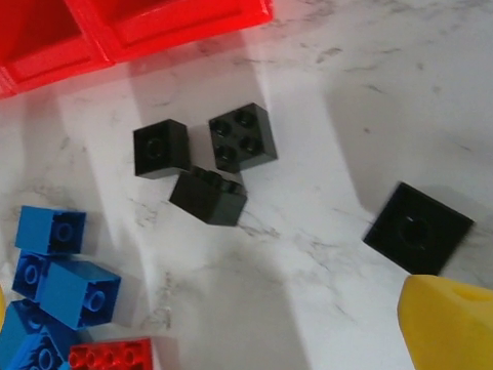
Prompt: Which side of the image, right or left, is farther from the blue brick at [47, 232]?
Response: Right.

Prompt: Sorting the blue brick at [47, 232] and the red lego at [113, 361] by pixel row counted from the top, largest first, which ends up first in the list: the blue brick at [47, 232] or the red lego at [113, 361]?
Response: The red lego.

